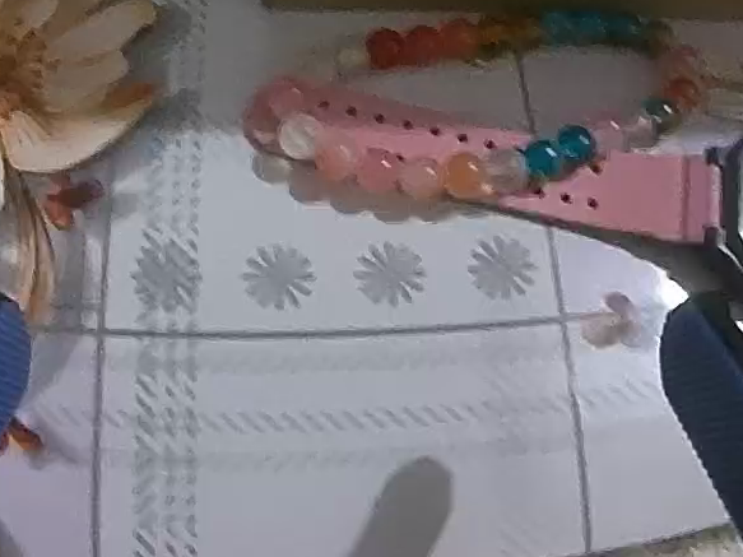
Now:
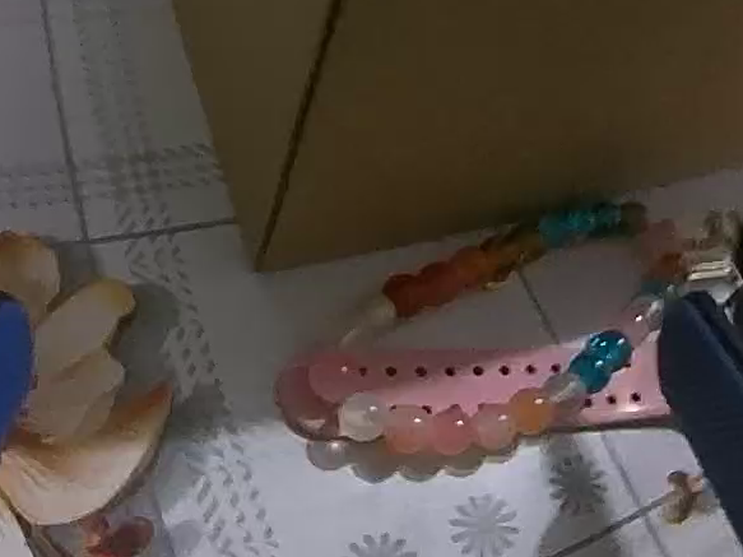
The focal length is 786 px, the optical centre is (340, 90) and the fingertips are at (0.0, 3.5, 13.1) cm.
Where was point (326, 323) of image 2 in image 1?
[301, 56]
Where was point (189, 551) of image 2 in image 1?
[124, 216]
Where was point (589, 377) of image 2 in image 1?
[536, 162]
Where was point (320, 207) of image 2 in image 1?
out of view
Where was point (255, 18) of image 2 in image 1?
out of view
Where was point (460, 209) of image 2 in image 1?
out of view
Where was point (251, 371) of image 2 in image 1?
[230, 87]
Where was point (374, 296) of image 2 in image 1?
[353, 42]
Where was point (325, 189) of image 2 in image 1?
out of view
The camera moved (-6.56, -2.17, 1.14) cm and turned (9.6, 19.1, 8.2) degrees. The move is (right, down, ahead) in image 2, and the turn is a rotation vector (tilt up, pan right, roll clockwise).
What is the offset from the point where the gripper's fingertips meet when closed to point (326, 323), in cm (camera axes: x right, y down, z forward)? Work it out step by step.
In image 1: (301, 56)
Lens distortion: small
Without the rotation = (301, 56) rotated by (-9.6, -19.1, -8.2) degrees = (27, 218)
Shift in x = 27 - 326 = -299 px
Pixels from centre = 27 - 340 = -313 px
Depth = (focal length · move right - pixels from centre · move ahead) / shift = (786 · (-6.56) - (-313) · 1.14) / (-299) = (-5156.16 - (-356.82)) / (-299) = -4799.34 / (-299) = 16.1 cm
Right of the camera = (x - centre x) · depth / focal length = (326 - 340) · 16.1 / 786 = -0.3 cm
Down from the camera = (y - centre y) · depth / focal length = (323 - 90) · 16.1 / 786 = 4.8 cm
From the fingertips = (right, down, depth) - fingertips = (-0.3, 4.8, 16.1) - (0.0, 3.5, 13.1) = (-0.3, 1.3, 3.0) cm
Between the fingers? no
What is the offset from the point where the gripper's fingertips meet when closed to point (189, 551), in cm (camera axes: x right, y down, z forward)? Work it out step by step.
In image 1: (124, 216)
Lens distortion: significant, but it mostly cancels in the depth
Without the rotation = (124, 216) rotated by (-9.6, -19.1, -8.2) degrees = (-183, 450)
Shift in x = -183 - 189 = -372 px
Pixels from centre = -183 - 340 = -523 px
Depth = (focal length · move right - pixels from centre · move ahead) / shift = (786 · (-6.56) - (-523) · 1.14) / (-372) = (-5156.16 - (-596.22)) / (-372) = -4559.94 / (-372) = 12.3 cm
Right of the camera ≈ -2.7 cm
Down from the camera ≈ 8.3 cm
From the fingertips = (right, down, depth) - fingertips = (-2.7, 8.3, 12.3) - (0.0, 3.5, 13.1) = (-2.7, 4.8, -0.8) cm
Between the fingers? no
